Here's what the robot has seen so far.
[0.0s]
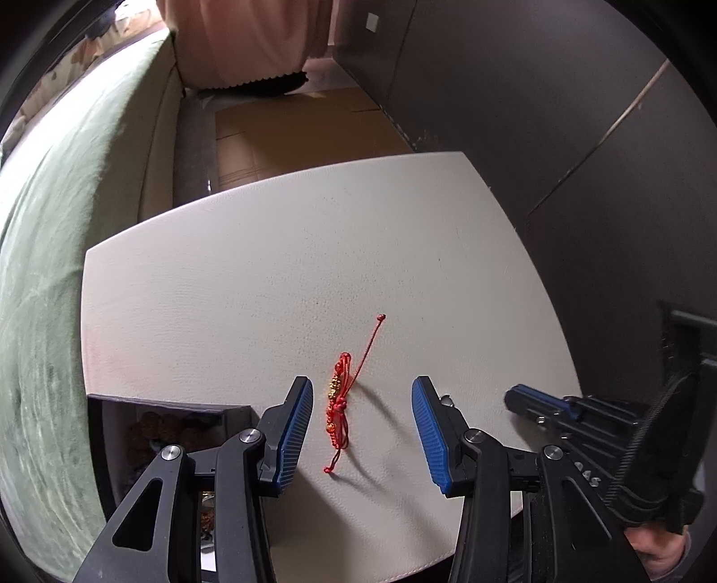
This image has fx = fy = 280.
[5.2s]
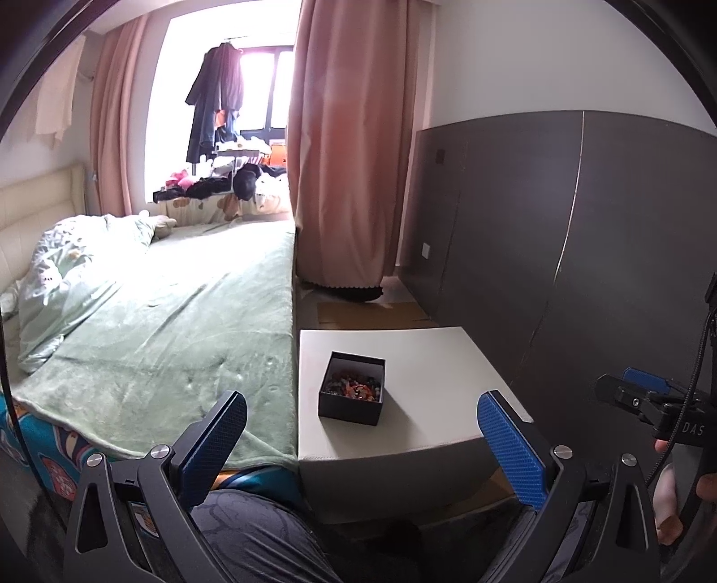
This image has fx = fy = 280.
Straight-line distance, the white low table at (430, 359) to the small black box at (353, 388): 22.4 cm.
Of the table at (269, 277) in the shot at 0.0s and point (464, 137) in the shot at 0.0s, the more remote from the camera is point (464, 137) in the shot at 0.0s.
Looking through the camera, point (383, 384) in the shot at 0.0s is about 18.9 cm away.
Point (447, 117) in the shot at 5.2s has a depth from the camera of 133.9 cm.
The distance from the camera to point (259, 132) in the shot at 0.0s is 80.6 cm.
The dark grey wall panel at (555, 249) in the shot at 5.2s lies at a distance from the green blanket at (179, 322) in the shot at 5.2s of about 115.6 cm.
